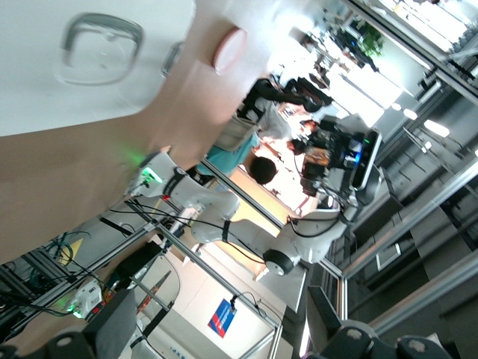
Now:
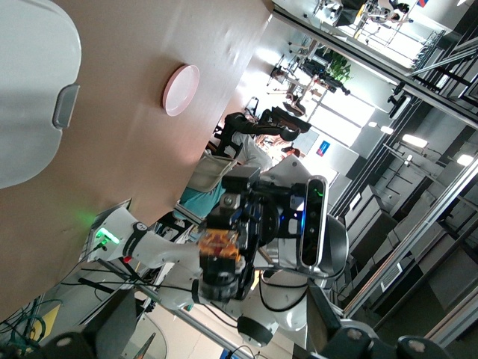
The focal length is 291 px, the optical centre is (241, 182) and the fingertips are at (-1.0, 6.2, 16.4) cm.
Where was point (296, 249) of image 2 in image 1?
[343, 179]
